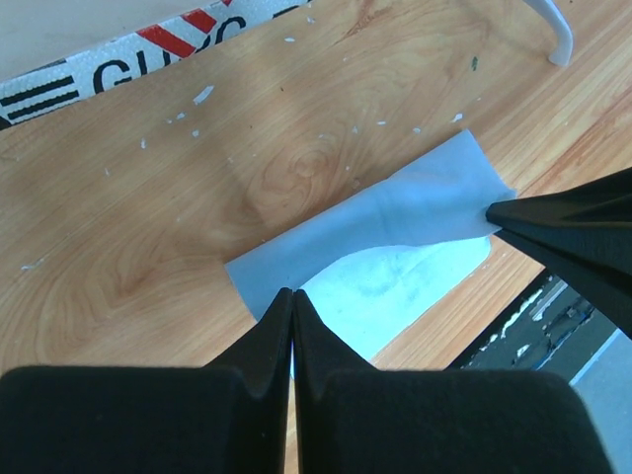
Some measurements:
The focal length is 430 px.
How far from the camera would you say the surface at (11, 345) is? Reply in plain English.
The surface at (11, 345) has a depth from the camera of 5.3 inches.
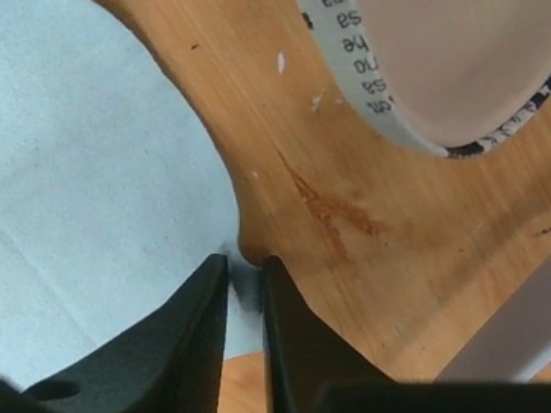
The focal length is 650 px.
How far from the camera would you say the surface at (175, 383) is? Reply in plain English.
The surface at (175, 383) has a depth from the camera of 3.1 inches.
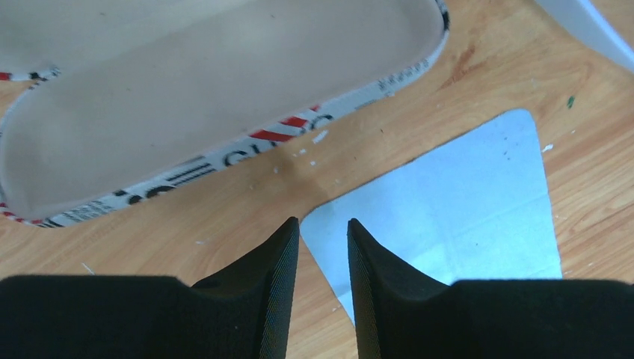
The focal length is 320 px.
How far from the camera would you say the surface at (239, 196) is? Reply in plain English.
The surface at (239, 196) has a depth from the camera of 6.2 inches.
